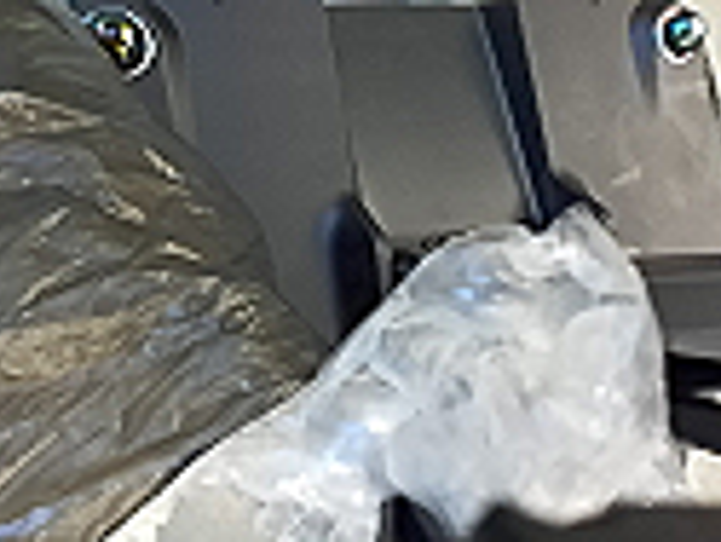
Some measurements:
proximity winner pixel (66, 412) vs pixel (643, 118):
Pixel (66, 412).
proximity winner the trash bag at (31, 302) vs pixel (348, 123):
The trash bag at (31, 302).
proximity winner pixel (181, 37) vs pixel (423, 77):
Pixel (181, 37).
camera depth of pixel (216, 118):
0.436 m.
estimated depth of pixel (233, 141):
0.440 m.
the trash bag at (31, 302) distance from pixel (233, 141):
0.339 m.
